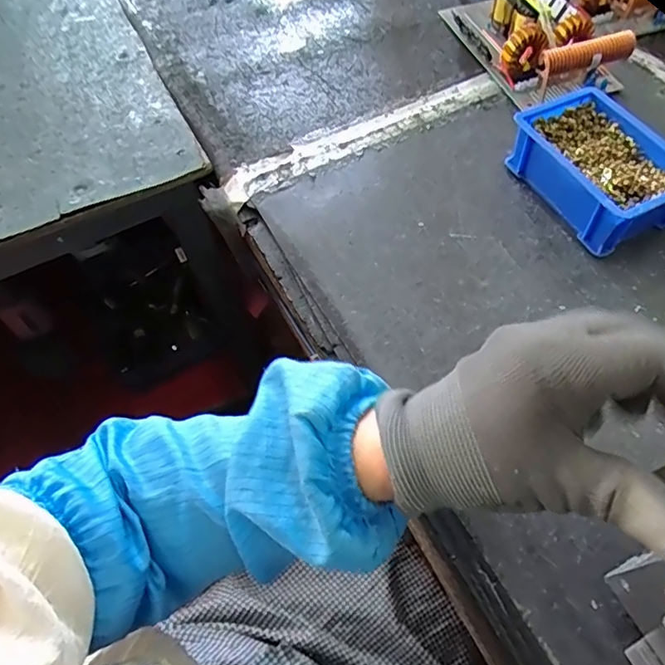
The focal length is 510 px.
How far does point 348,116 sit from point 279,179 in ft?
0.411

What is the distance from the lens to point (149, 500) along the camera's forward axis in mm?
277

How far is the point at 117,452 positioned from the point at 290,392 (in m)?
0.111

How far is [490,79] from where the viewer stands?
0.584 meters

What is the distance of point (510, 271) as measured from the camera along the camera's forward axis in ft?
1.425

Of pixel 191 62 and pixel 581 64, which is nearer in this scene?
pixel 581 64

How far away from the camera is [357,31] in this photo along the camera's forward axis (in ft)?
2.106

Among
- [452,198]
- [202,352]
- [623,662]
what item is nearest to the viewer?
[623,662]

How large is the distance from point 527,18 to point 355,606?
2.111 feet

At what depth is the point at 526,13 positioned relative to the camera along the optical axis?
57.0cm

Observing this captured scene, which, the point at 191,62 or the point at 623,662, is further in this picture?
the point at 191,62

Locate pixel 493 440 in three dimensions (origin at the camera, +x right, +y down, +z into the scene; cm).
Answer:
(6.7, 4.5, 21.0)

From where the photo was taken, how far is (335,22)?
65.3cm

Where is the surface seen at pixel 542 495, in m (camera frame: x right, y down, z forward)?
(0.086, 0.066, 0.206)

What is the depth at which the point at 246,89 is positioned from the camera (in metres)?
0.570

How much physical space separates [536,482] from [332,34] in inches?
24.49

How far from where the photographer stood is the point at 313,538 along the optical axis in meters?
0.241

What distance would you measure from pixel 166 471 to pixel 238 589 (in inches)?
9.07

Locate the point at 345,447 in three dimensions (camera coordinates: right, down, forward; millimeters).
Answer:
(7, 54, 245)

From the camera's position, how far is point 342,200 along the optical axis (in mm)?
489

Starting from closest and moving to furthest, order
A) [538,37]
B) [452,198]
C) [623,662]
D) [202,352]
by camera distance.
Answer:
[623,662], [452,198], [538,37], [202,352]

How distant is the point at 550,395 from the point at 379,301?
0.227 metres

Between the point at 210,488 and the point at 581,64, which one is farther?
the point at 581,64
